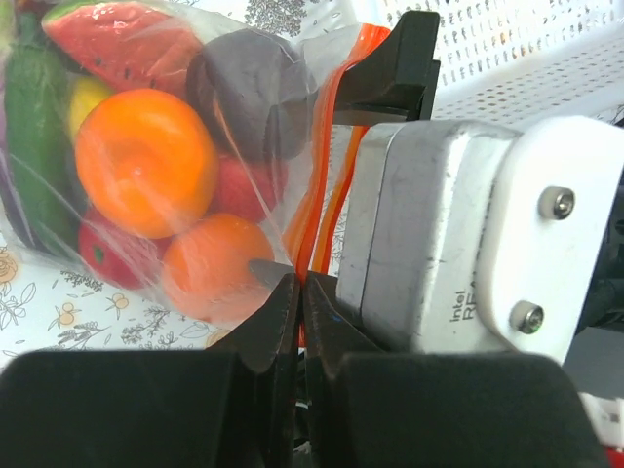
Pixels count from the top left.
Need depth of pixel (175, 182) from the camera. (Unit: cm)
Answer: Roughly 22.2 centimetres from the viewpoint.
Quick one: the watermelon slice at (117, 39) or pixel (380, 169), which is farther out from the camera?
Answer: The watermelon slice at (117, 39).
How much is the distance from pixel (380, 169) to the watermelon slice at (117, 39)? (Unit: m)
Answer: About 0.219 metres, straight-line.
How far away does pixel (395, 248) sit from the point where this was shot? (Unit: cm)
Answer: It's about 6.9 centimetres away.
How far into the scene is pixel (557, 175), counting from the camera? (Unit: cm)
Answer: It's 6.0 centimetres away.
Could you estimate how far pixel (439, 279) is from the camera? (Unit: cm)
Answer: It's 6.1 centimetres away.
